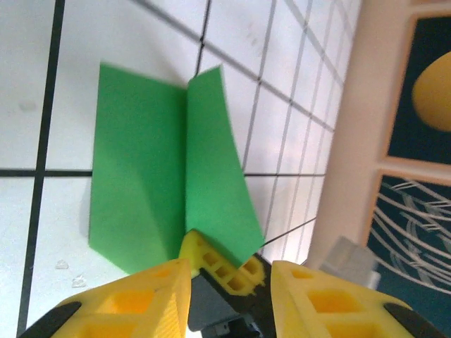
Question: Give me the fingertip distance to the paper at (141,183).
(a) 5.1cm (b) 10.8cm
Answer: (b) 10.8cm

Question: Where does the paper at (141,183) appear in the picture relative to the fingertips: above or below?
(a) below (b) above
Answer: (b) above

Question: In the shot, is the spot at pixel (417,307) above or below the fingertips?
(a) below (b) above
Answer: (a) below

